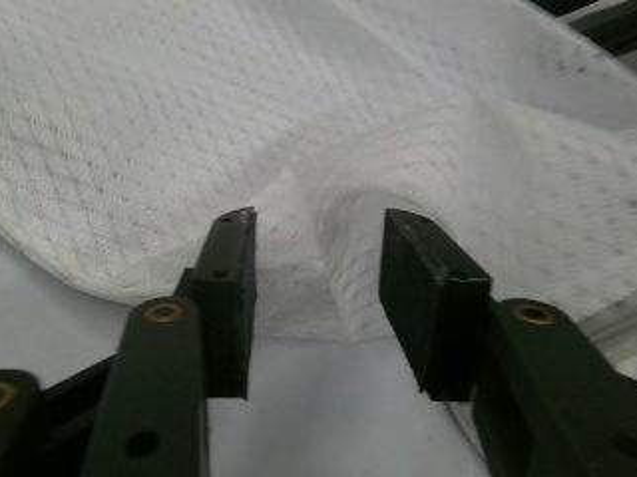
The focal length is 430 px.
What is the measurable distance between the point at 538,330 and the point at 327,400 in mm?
76

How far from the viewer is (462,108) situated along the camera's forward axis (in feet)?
0.57

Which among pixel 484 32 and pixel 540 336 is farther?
pixel 484 32

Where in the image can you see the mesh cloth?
(373,161)

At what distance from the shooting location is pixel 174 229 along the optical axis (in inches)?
4.84

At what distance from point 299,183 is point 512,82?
12.8cm

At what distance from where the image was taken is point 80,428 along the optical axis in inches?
2.26

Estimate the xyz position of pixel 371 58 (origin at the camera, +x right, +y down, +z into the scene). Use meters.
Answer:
(0.023, -0.080, 0.194)

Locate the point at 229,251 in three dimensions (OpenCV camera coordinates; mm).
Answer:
(-17, 2, 80)

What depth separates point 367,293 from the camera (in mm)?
130

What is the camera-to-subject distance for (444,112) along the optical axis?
0.565 ft

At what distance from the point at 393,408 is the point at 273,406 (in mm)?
38

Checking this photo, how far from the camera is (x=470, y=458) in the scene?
141mm

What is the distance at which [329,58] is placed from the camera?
186 millimetres

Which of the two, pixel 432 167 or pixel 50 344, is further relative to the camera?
pixel 432 167

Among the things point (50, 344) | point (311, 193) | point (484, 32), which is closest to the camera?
point (50, 344)

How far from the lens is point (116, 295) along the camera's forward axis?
0.10m

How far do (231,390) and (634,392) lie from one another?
58 millimetres
